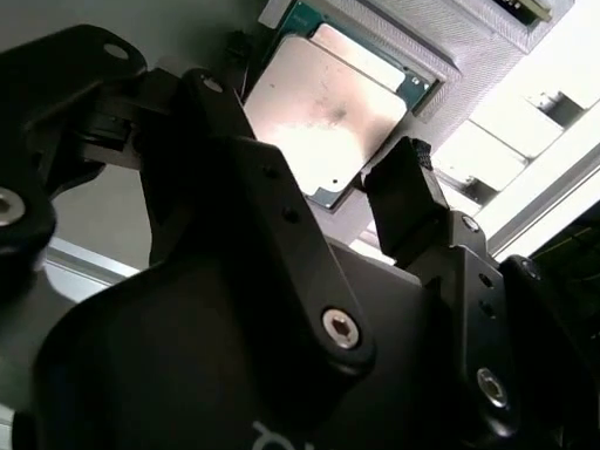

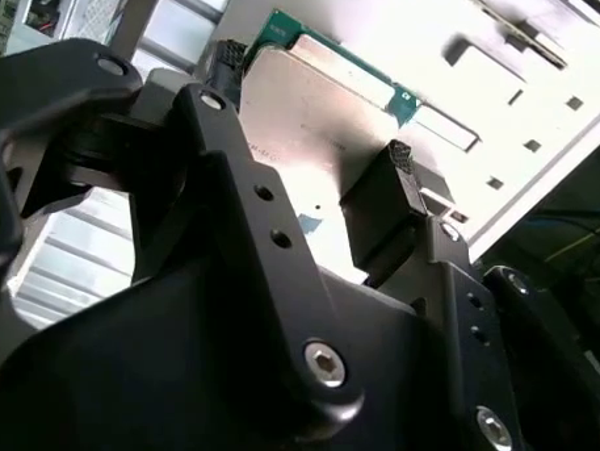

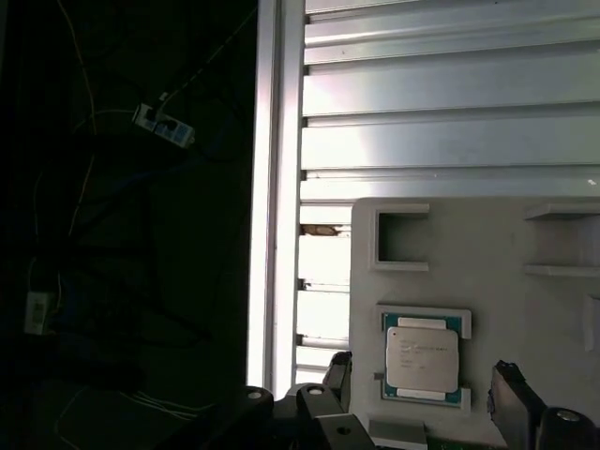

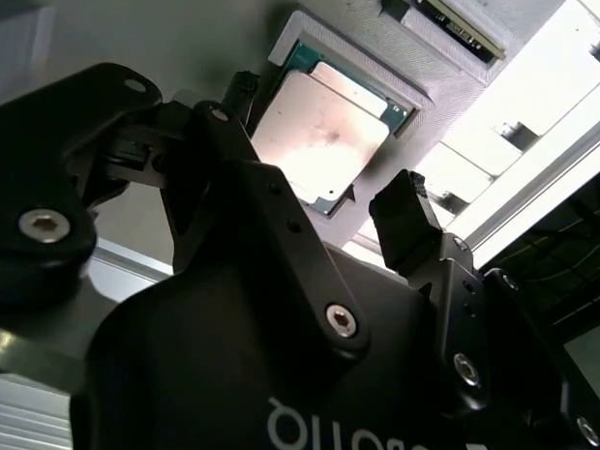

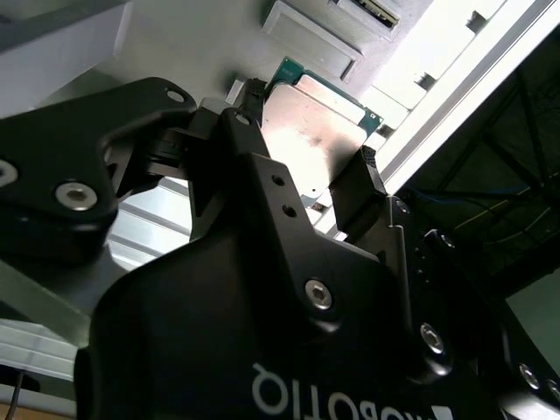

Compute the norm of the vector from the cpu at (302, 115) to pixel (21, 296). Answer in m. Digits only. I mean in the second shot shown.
0.426
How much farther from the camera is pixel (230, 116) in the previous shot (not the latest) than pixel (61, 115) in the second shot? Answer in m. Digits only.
0.025
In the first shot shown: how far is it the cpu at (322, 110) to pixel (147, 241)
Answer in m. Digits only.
0.096
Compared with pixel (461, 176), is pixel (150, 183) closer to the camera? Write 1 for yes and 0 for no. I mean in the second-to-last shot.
1
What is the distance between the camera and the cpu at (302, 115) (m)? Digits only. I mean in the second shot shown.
0.147
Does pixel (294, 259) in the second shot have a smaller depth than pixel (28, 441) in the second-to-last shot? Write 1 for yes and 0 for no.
1
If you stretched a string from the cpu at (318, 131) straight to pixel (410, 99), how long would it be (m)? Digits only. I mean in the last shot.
0.116
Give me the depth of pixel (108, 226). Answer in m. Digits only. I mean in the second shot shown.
0.428
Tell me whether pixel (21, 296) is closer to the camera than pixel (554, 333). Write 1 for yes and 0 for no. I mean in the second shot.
0
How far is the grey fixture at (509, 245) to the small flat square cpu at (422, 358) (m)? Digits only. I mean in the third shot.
0.088
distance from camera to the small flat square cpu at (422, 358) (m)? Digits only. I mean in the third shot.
0.230
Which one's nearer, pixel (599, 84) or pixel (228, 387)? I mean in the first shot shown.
pixel (228, 387)
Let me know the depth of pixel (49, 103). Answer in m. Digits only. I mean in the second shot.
0.085
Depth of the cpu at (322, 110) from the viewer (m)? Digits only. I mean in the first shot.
0.135
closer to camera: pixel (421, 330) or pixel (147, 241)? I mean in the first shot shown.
pixel (421, 330)
